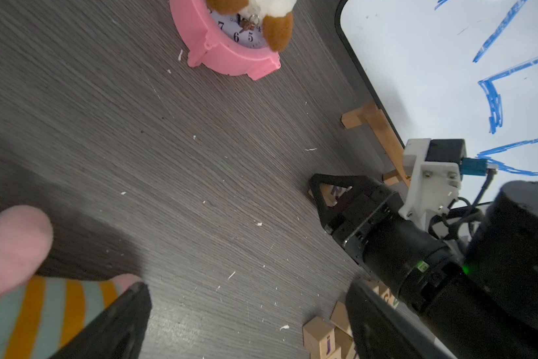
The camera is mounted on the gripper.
Compared with the jaws, the wooden stand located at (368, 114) is off to the right.
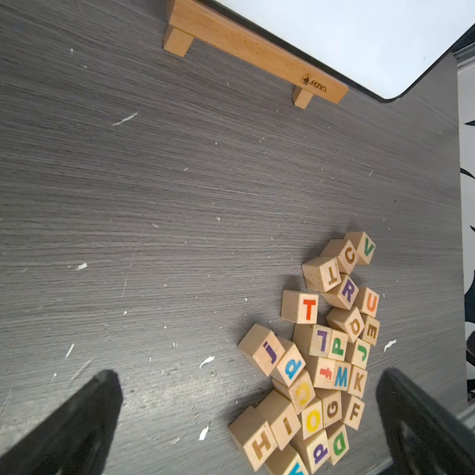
Compared with the jaws, the wooden stand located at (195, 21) is off to the left.
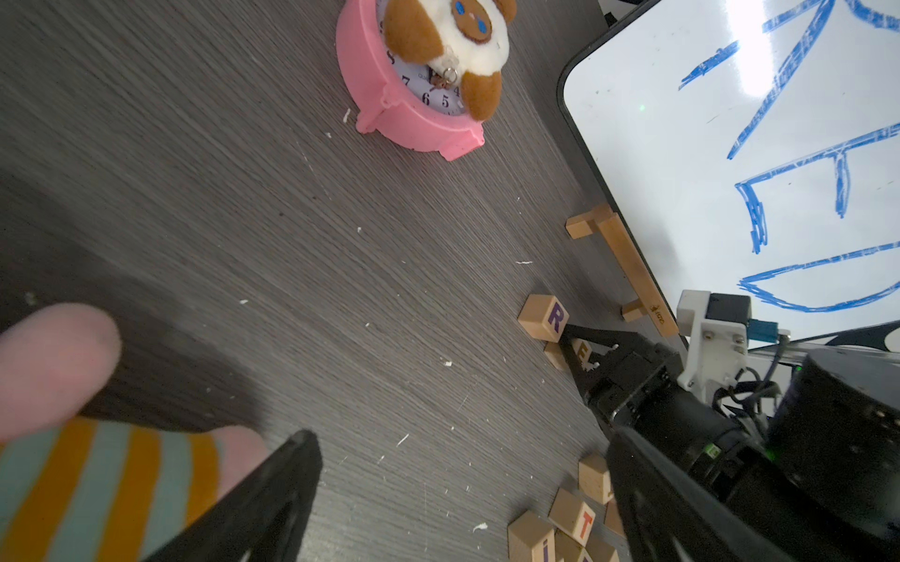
Compared with the jaws, the wooden stand located at (601, 221) is off to the right.
